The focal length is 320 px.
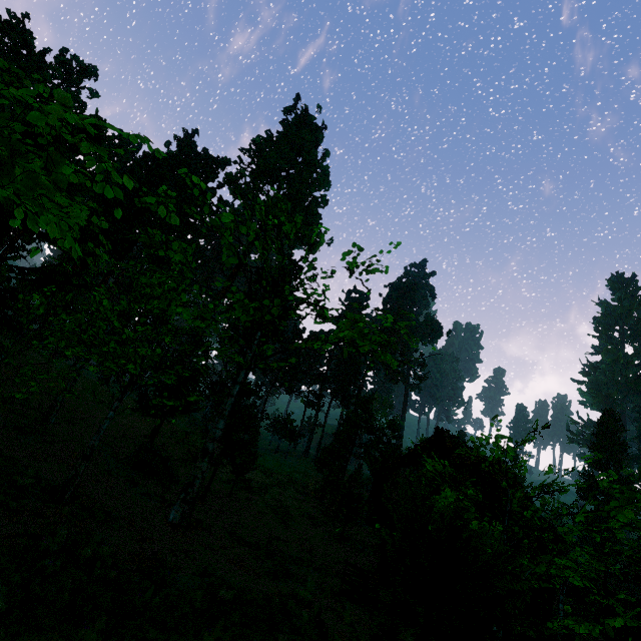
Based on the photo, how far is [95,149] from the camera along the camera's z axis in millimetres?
2588

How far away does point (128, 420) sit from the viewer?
30.4 meters

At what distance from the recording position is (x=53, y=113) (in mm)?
2623

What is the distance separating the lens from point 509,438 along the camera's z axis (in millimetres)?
6562

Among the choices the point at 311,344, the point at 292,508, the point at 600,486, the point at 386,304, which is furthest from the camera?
the point at 386,304

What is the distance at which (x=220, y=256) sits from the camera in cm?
6500

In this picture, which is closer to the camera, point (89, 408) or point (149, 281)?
point (149, 281)

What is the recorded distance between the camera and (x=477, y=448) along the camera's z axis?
22.8ft

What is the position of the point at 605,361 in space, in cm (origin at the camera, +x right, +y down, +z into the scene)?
(7046, 1003, 7925)

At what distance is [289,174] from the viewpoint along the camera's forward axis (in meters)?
50.7

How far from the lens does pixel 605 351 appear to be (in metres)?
79.1

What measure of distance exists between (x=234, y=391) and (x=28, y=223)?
11318mm

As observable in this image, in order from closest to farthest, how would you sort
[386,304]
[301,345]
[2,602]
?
[2,602], [301,345], [386,304]

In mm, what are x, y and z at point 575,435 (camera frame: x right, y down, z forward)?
(62432, 28088, 78500)

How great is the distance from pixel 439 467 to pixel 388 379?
6746 cm

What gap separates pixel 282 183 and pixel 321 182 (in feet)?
29.4

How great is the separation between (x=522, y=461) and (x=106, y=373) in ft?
37.8

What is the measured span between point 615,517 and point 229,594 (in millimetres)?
7893

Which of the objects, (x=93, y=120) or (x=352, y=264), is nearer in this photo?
(x=93, y=120)

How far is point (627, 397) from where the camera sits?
251ft

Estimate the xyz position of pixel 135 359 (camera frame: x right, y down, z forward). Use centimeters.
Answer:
(-541, 113, 938)

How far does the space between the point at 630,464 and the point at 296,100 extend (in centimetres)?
9711

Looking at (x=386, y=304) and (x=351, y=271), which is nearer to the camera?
(x=351, y=271)
